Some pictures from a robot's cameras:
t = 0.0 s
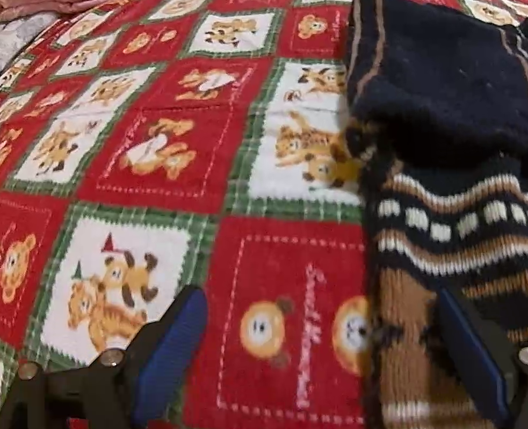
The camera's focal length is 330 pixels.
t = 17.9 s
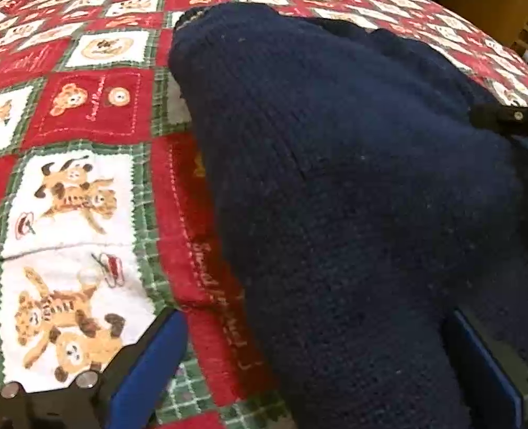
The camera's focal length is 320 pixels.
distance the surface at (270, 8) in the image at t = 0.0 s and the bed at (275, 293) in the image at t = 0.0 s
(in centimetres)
30.0cm.
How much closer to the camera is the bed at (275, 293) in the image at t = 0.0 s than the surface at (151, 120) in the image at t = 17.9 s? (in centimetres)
6.9cm.
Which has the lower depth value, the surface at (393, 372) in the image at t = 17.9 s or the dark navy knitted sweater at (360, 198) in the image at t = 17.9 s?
The surface at (393, 372) in the image at t = 17.9 s.
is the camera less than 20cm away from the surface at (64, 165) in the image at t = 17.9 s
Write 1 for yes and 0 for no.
1
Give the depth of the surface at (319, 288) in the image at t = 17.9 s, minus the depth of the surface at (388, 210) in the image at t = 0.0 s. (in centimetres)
-4.2cm.
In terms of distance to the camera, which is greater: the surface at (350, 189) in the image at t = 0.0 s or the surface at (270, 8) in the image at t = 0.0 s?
The surface at (270, 8) in the image at t = 0.0 s.
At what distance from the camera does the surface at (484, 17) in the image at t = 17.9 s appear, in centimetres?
165.7cm.
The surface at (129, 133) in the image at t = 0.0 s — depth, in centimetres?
20.5cm.
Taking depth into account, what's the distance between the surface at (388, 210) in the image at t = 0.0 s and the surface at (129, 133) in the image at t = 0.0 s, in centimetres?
17.0cm.
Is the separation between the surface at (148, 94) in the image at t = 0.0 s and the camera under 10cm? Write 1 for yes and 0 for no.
0
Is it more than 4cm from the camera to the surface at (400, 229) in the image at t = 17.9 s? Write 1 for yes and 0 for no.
1
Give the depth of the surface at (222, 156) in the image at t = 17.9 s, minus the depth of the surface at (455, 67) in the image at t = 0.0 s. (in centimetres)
-5.2cm.
